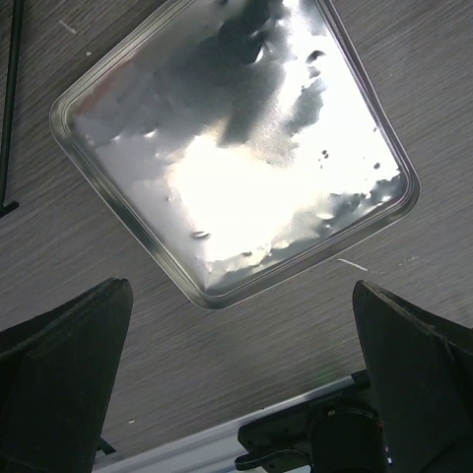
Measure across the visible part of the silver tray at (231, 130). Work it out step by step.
Actual span ≈ 19.2 cm
Edge pixels: (106, 200), (364, 71)
Span in pixels = sqrt((364 - 106)^2 + (200 - 71)^2) = 288 px
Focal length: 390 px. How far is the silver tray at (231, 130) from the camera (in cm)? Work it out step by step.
Depth = focal length * actual span / span in pixels = 390 * 19.2 / 288 = 26.0 cm
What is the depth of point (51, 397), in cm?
8.8
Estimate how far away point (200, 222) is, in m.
0.281
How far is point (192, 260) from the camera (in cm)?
29.7
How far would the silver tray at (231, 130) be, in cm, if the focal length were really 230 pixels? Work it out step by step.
Depth = focal length * actual span / span in pixels = 230 * 19.2 / 288 = 15.3 cm
